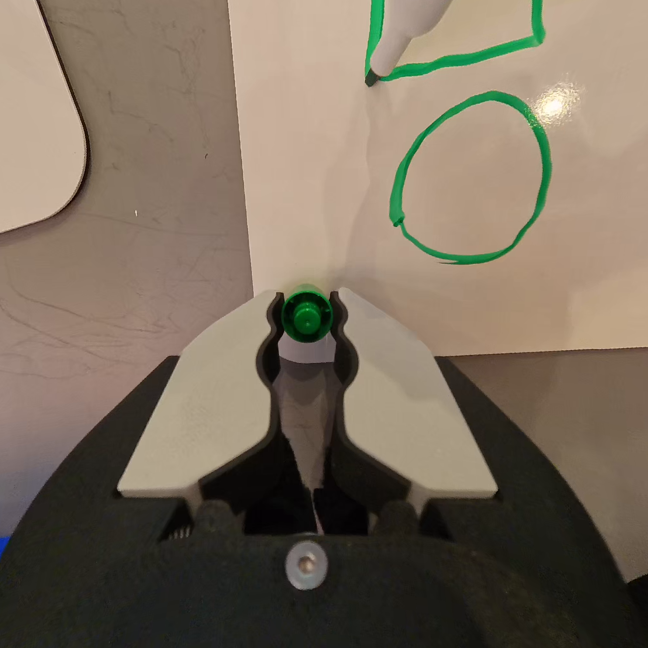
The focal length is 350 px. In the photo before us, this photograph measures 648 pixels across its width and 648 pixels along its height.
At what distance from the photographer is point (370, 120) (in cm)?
13.5

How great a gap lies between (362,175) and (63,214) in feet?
0.401

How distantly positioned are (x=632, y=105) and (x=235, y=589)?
19.3cm

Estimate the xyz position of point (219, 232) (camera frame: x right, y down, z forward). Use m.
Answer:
(-0.043, -0.038, 0.142)

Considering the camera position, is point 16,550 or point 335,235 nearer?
point 16,550

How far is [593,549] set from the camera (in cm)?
5.7

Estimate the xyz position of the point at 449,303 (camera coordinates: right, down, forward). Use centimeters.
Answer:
(5.1, -0.9, 14.9)

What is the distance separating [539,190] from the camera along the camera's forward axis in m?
0.141

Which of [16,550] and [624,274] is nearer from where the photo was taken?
[16,550]

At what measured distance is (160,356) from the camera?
15.1 cm

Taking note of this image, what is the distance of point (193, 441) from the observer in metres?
0.069

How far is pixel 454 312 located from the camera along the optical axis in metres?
0.150

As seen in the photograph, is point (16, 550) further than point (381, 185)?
No

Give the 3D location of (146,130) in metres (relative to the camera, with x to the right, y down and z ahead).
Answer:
(-0.070, -0.075, 0.133)

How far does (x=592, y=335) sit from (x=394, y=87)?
127mm

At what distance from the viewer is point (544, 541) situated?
5.7 centimetres

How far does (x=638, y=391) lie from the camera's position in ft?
0.521

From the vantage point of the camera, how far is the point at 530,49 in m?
0.131

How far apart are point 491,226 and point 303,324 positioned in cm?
8.7

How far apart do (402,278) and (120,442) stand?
0.115 metres

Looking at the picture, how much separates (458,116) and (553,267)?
70 millimetres
